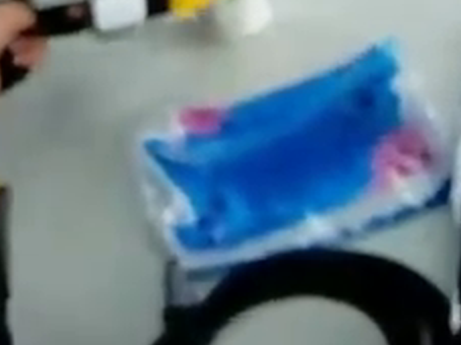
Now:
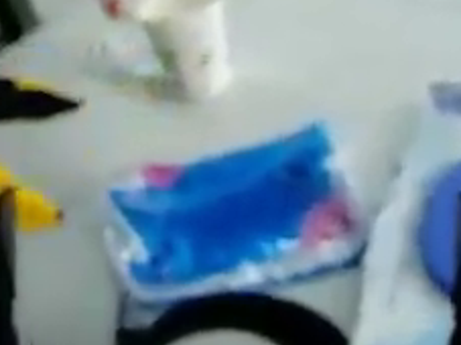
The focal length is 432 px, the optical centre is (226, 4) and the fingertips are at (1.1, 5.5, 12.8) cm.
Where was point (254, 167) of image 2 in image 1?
[311, 100]
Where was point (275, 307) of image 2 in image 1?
[352, 263]
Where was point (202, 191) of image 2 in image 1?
[252, 134]
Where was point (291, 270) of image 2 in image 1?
[367, 217]
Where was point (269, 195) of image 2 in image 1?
[331, 131]
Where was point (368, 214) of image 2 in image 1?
[448, 142]
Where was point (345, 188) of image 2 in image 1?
[420, 115]
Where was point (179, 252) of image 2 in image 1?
[232, 208]
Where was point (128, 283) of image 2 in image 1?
[175, 250]
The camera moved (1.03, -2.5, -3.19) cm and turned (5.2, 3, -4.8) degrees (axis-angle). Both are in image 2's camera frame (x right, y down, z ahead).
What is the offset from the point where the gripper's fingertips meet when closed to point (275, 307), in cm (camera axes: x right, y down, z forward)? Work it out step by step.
Match in image 1: (352, 263)
Lens distortion: too large to triangulate
Estimated depth ~ 16.4 cm
Right of the camera ~ 2.3 cm
Down from the camera ~ 14.1 cm
Offset = (right, down, depth) - fingertips = (2.3, 14.1, 16.4) - (1.1, 5.5, 12.8) = (1.2, 8.6, 3.6) cm
Between the fingers? no
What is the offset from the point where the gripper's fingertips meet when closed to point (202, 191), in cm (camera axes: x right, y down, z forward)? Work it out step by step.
Match in image 1: (252, 134)
Lens distortion: too large to triangulate
Estimated depth ~ 21.9 cm
Right of the camera ~ -1.3 cm
Down from the camera ~ 10.2 cm
Offset = (right, down, depth) - fingertips = (-1.3, 10.2, 21.9) - (1.1, 5.5, 12.8) = (-2.4, 4.7, 9.1) cm
Between the fingers? no
